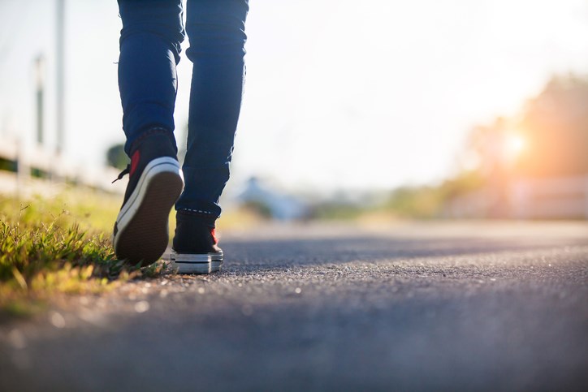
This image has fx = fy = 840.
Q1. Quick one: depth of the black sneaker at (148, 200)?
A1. 1.29 m.

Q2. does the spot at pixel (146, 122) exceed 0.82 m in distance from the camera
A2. Yes.

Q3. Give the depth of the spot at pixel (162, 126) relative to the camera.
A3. 1.35 m.

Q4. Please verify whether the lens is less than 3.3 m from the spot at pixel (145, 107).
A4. Yes.

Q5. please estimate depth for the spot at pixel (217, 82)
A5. 1.46 m.

